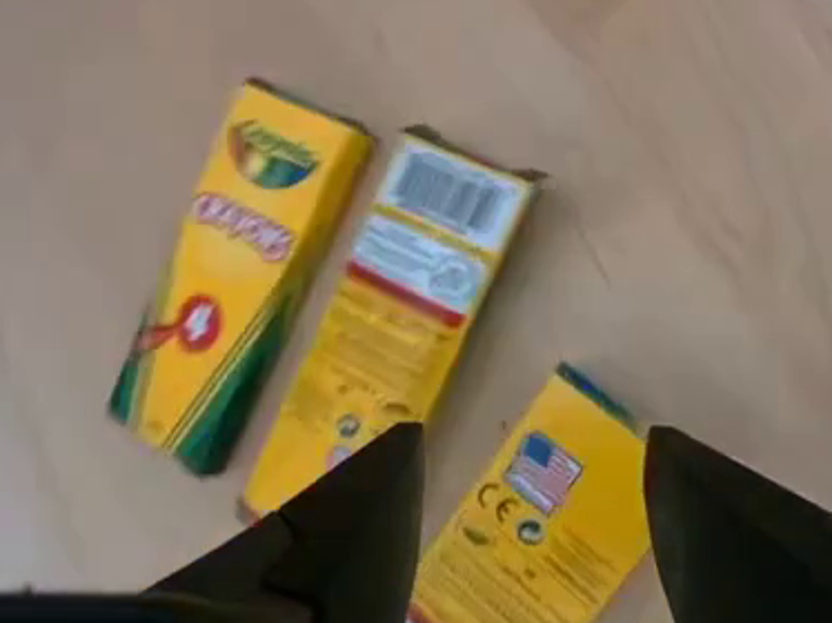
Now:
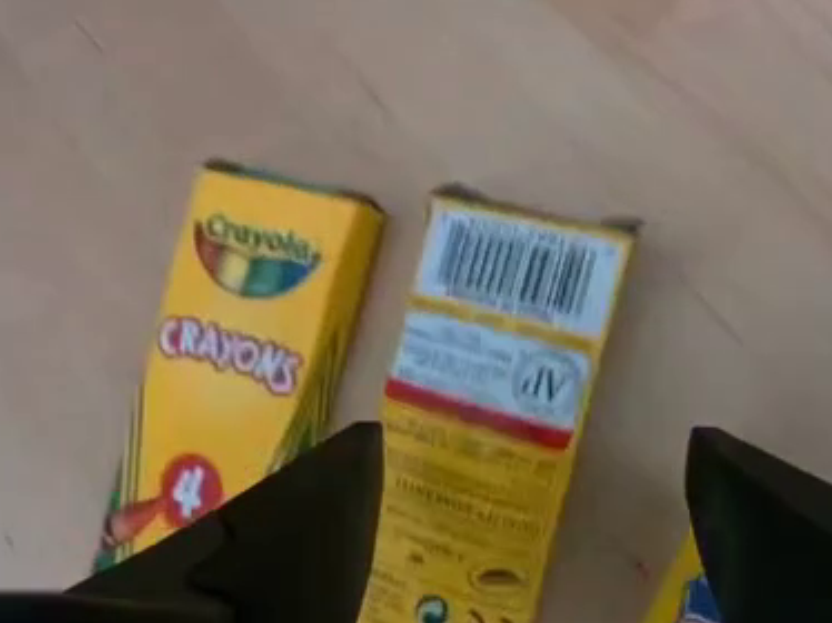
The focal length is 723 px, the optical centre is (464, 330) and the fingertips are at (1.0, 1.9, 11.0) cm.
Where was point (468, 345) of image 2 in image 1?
[405, 244]
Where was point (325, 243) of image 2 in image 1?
[325, 155]
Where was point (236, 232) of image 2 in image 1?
[261, 136]
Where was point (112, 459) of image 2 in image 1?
[146, 290]
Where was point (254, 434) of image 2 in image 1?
[250, 288]
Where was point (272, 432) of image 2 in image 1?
[262, 288]
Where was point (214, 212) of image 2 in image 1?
[248, 118]
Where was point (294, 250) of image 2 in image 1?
[301, 156]
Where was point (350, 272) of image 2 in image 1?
[339, 179]
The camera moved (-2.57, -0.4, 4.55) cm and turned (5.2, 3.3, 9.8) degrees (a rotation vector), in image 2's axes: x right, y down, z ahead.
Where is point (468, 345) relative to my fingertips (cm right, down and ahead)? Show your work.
Match in image 1: (405, 244)
Lens distortion: small
Without the rotation = (405, 244) rotated by (-5.2, -3.3, -9.8) degrees = (355, 324)
Shift in x = 355 - 468 = -113 px
Pixels from centre = 355 - 464 = -109 px
Depth = (focal length · move right - pixels from centre · move ahead) / shift = (723 · (-2.57) - (-109) · 4.55) / (-113) = (-1858.11 - (-495.95)) / (-113) = -1362.16 / (-113) = 12.1 cm
Right of the camera = (x - centre x) · depth / focal length = (468 - 464) · 12.1 / 723 = 0.1 cm
Down from the camera = (y - centre y) · depth / focal length = (345 - 330) · 12.1 / 723 = 0.3 cm
Offset = (right, down, depth) - fingertips = (0.1, 0.3, 12.1) - (1.0, 1.9, 11.0) = (-0.9, -1.6, 1.1) cm
Would the fingertips close on that exact spot? no
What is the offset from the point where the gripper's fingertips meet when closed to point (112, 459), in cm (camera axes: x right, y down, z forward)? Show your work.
Match in image 1: (146, 290)
Lens distortion: small
Without the rotation = (146, 290) rotated by (-5.2, -3.3, -9.8) degrees = (98, 415)
Shift in y = 415 - 459 = -44 px
Pixels from centre = 415 - 330 = 85 px
Depth = (focal length · move down - pixels from centre · move ahead) / shift = (723 · (-0.4) - 85 · 4.55) / (-44) = (-289.2 - 386.75) / (-44) = -675.95 / (-44) = 15.4 cm
Right of the camera = (x - centre x) · depth / focal length = (112 - 464) · 15.4 / 723 = -7.5 cm
Down from the camera = (y - centre y) · depth / focal length = (459 - 330) · 15.4 / 723 = 2.7 cm
Offset = (right, down, depth) - fingertips = (-7.5, 2.7, 15.4) - (1.0, 1.9, 11.0) = (-8.5, 0.8, 4.4) cm
Would the fingertips close on that exact spot? no
